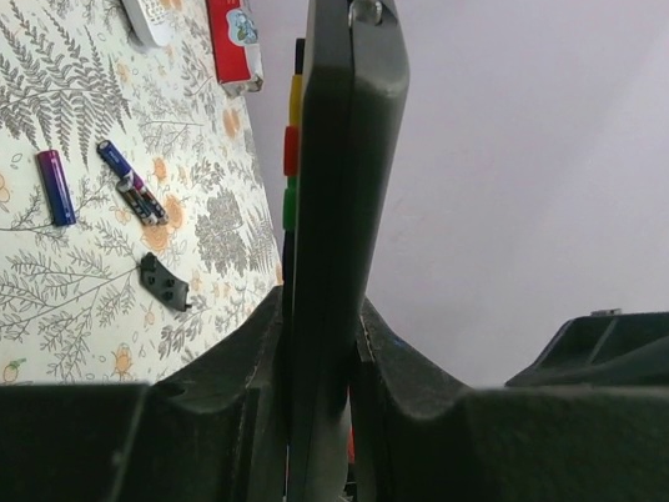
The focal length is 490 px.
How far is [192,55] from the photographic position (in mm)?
542

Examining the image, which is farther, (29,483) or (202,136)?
(202,136)

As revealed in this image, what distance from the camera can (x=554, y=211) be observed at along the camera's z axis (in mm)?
750

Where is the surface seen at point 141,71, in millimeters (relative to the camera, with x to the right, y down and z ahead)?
(-165, -153, 410)

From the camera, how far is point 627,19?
0.703 metres

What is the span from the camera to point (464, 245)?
0.771 meters

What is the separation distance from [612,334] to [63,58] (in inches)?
14.12

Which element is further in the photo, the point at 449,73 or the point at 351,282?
the point at 449,73

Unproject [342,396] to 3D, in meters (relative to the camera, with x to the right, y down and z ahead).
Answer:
(0.002, 0.030, 0.101)

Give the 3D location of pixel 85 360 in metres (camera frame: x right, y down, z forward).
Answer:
(-0.142, 0.062, 0.276)

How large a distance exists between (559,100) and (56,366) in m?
0.734

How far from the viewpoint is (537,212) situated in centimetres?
75.3

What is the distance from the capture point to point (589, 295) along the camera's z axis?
2.496 ft

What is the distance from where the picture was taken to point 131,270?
34.1 cm

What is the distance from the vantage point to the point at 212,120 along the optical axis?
570 millimetres

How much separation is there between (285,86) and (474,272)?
0.420 meters

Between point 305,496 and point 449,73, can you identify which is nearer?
point 305,496

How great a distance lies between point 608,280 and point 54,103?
764mm

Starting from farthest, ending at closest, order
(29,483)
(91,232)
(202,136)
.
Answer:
(202,136)
(91,232)
(29,483)

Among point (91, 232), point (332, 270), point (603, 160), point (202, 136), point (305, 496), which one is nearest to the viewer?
point (332, 270)

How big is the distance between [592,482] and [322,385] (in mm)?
70

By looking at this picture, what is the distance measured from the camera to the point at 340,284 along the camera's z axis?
3.14 inches

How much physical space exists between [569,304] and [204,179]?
23.06 inches
